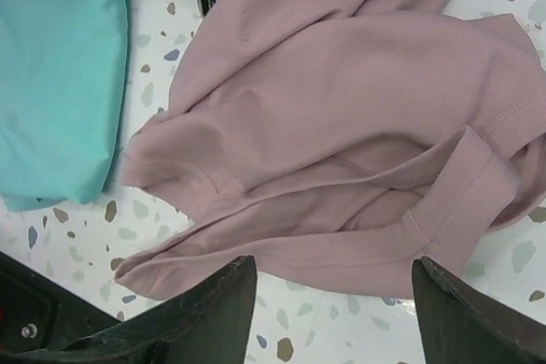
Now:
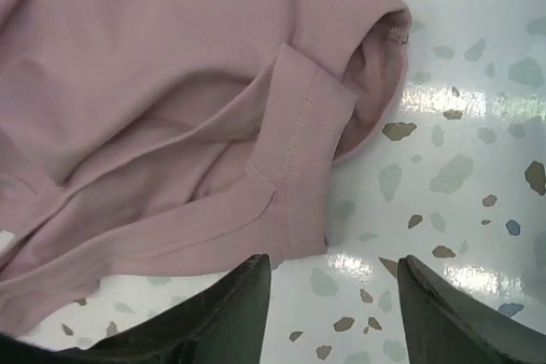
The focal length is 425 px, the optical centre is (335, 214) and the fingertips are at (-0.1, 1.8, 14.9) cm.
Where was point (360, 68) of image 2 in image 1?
[522, 155]
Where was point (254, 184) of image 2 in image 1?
[409, 233]
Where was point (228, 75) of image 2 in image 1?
[412, 140]
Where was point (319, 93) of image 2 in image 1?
[490, 174]
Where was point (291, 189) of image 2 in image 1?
[442, 245]
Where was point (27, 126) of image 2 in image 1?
[242, 144]
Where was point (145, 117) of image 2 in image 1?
[333, 156]
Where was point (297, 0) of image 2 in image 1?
[487, 92]
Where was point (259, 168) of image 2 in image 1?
[418, 221]
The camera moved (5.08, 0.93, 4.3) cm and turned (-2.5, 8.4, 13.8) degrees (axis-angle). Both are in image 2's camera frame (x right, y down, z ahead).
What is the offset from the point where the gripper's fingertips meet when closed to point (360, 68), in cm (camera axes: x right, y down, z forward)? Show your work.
In image 1: (522, 155)
Lens distortion: small
Without the rotation = (522, 155) rotated by (2.5, -8.4, -13.8) degrees = (433, 105)
Shift in x = 433 − 360 = 73 px
Pixels from centre = 433 − 335 = 98 px
Depth = (focal length × move right − pixels from centre × move ahead) ÷ shift = (425 × 5.08 − 98 × 4.3) ÷ 73 = (2159 − 421.4) ÷ 73 = 1737.6 ÷ 73 = 23.8 cm
Right of the camera = (x − centre x) × depth ÷ focal length = (360 − 335) × 23.8 ÷ 425 = 1.4 cm
Down from the camera = (y − centre y) × depth ÷ focal length = (68 − 214) × 23.8 ÷ 425 = -8.2 cm
Offset = (right, down, depth) − fingertips = (1.4, -8.2, 23.8) − (-0.1, 1.8, 14.9) = (1.5, -10.0, 8.9) cm
Between the fingers? no
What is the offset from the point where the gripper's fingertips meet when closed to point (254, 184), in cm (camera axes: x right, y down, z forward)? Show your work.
In image 1: (409, 233)
Lens distortion: small
Without the rotation = (409, 233) rotated by (2.5, -8.4, -13.8) degrees = (347, 204)
Shift in x = 347 − 254 = 93 px
Pixels from centre = 347 − 335 = 12 px
Depth = (focal length × move right − pixels from centre × move ahead) ÷ shift = (425 × 5.08 − 12 × 4.3) ÷ 93 = (2159 − 51.6) ÷ 93 = 2107.4 ÷ 93 = 22.7 cm
Right of the camera = (x − centre x) × depth ÷ focal length = (254 − 335) × 22.7 ÷ 425 = -4.3 cm
Down from the camera = (y − centre y) × depth ÷ focal length = (184 − 214) × 22.7 ÷ 425 = -1.6 cm
Offset = (right, down, depth) − fingertips = (-4.3, -1.6, 22.7) − (-0.1, 1.8, 14.9) = (-4.2, -3.4, 7.8) cm
Between the fingers? no
